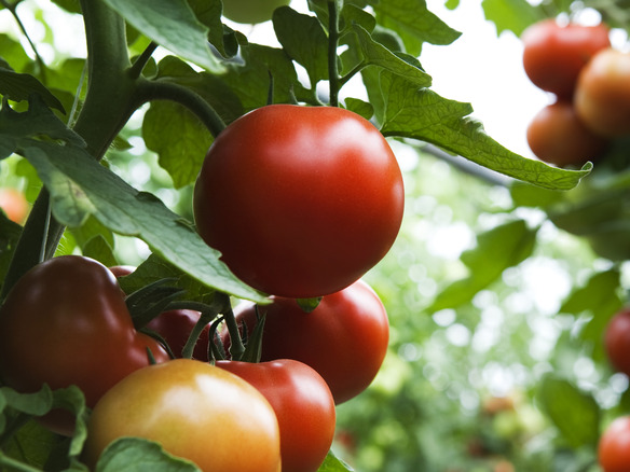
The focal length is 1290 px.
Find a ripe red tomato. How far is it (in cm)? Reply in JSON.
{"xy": [300, 199], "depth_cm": 44.2}
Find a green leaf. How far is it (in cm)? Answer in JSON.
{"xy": [126, 212], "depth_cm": 39.0}
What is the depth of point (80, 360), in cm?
41.8
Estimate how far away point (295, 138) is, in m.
0.446
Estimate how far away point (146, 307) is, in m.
0.457
